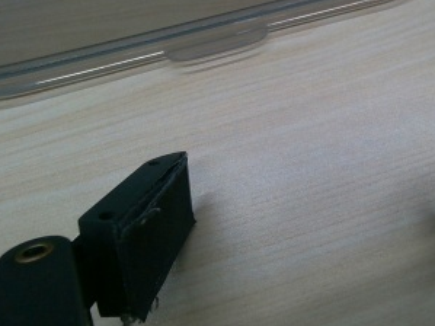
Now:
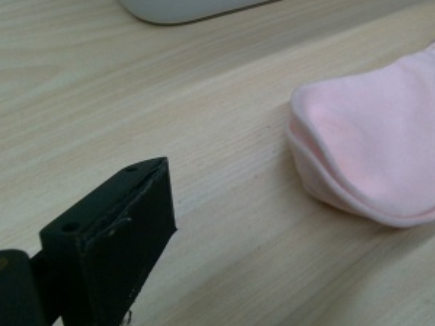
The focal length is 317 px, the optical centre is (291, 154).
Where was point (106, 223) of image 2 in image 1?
on the gripper
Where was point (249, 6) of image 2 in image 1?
out of view
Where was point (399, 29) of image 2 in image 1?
out of view
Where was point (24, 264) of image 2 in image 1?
on the gripper
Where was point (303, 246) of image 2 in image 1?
out of view
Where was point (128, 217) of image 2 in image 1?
on the gripper
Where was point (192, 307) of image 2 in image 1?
out of view
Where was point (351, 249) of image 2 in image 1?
out of view
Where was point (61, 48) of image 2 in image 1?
out of view
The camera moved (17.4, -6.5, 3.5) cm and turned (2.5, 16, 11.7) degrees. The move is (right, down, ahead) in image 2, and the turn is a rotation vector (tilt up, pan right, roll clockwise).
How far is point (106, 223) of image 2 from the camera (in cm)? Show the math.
In image 1: it moves with the camera, so can't triangulate
Estimated depth ≈ 6.3 cm
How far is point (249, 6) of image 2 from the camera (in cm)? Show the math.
In image 1: out of view, so can't triangulate
Estimated depth ≈ 20.7 cm
